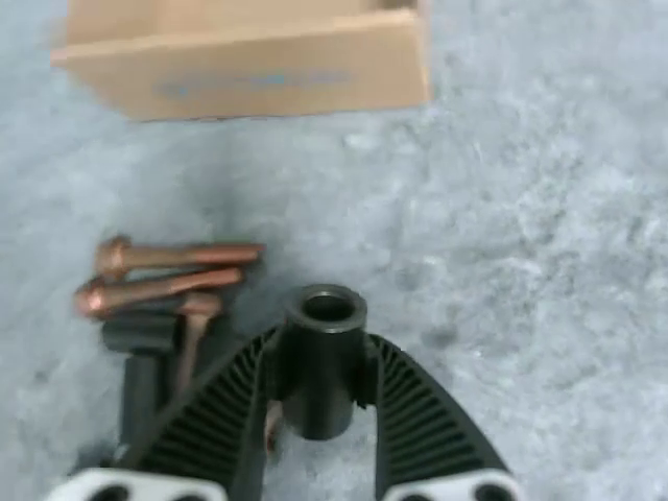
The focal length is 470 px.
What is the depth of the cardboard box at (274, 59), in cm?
18.5
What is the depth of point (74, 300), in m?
0.220
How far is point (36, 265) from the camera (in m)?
0.231
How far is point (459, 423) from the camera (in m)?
0.090
